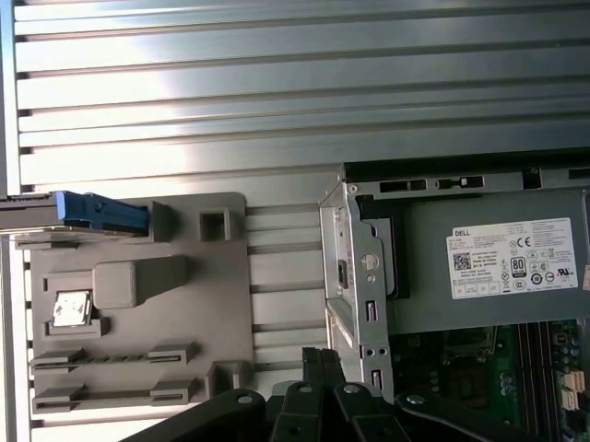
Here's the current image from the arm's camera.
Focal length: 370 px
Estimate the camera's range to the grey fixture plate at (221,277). approx. 368 millimetres
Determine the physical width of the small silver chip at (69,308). approx. 34 millimetres
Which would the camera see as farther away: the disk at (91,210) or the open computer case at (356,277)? the disk
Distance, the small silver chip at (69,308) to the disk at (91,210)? approx. 175 millimetres
